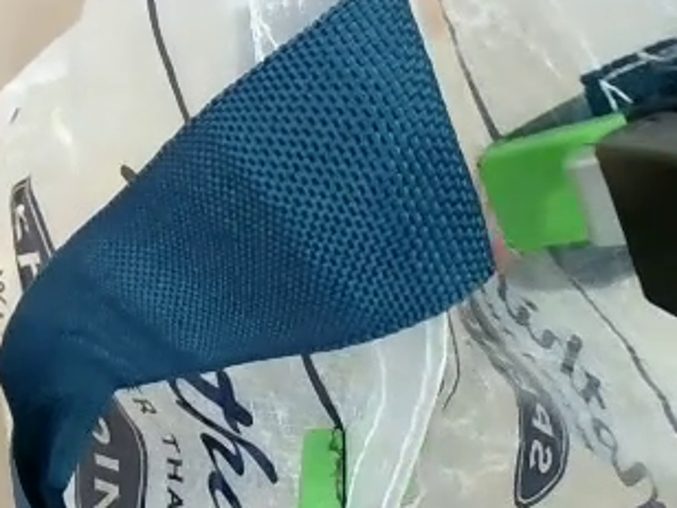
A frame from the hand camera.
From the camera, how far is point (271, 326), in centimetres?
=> 12.6 cm
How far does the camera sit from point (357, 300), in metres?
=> 0.117 m
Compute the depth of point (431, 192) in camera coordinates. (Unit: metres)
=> 0.112 m
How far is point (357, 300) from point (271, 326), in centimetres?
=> 1.7 cm
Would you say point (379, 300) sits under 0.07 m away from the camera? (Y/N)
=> N
